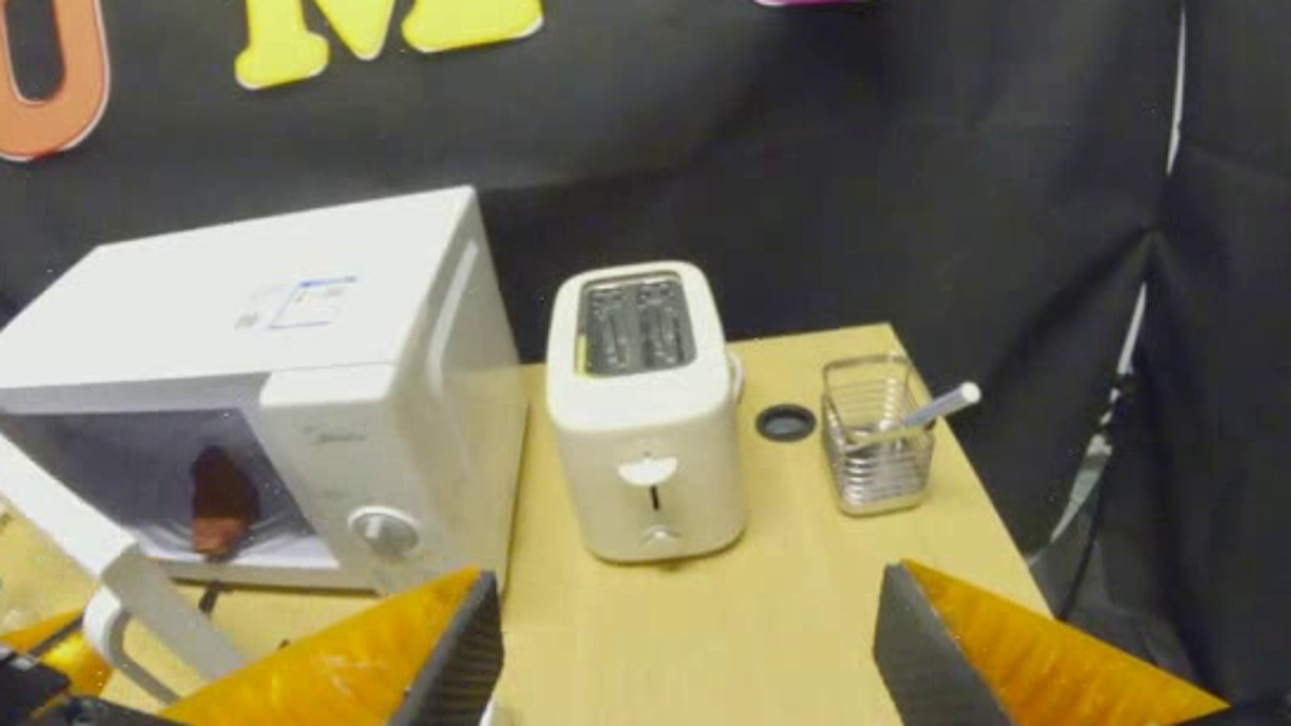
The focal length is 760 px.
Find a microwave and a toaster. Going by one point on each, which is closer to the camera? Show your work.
Microwave: at (320, 332), depth ≈ 43.7 cm
Toaster: at (641, 412), depth ≈ 49.4 cm
Comparison: 43.7 < 49.4
Closer to the camera: microwave
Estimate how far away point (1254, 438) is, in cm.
75.0
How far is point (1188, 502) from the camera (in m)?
0.913
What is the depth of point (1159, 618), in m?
0.989
